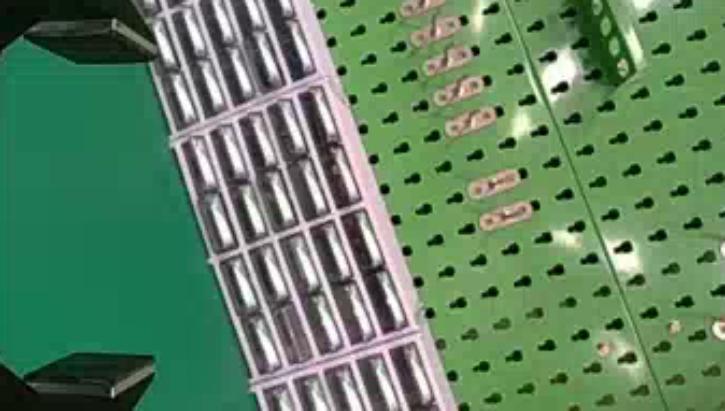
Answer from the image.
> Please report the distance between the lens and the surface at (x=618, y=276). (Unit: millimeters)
657 mm
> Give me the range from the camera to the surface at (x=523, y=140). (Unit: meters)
0.683 m
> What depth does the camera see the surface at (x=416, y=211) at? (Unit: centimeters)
70.8 cm
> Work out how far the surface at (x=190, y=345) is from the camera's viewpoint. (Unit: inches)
19.9 in
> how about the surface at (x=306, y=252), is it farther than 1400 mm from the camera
No
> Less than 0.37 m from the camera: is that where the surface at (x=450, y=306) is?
No
